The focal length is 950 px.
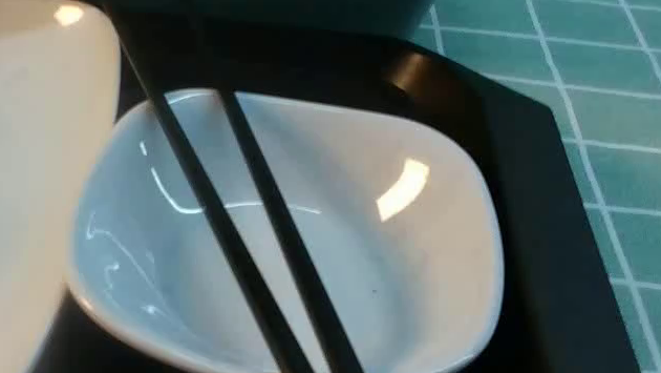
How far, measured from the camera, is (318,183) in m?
0.320

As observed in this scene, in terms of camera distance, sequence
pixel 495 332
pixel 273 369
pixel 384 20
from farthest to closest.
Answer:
1. pixel 384 20
2. pixel 495 332
3. pixel 273 369

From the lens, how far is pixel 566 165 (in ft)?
1.083

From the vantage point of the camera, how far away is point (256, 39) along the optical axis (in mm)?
405

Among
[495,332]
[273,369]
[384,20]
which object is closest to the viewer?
[273,369]

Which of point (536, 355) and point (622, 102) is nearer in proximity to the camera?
point (536, 355)

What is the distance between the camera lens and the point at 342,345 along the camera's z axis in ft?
0.796

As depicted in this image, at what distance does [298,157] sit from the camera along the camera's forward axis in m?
0.320

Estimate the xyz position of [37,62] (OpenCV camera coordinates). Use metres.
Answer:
(-0.110, -0.047, 0.351)

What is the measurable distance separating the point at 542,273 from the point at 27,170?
0.549 ft

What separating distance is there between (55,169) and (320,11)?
5.79 inches

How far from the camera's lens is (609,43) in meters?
0.464

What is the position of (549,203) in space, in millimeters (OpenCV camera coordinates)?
(69, 6, 313)

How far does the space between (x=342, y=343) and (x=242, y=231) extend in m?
0.074

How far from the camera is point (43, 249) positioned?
277 mm

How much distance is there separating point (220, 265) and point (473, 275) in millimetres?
77

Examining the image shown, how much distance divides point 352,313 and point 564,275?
0.063 m

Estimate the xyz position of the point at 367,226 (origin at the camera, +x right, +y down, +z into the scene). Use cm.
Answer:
(1.2, 1.3, 31.5)

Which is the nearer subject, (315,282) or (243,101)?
(315,282)

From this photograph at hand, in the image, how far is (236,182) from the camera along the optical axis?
312mm

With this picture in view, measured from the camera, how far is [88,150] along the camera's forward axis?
1.010 feet

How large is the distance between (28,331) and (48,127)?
0.330ft

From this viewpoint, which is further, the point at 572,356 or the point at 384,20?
the point at 384,20
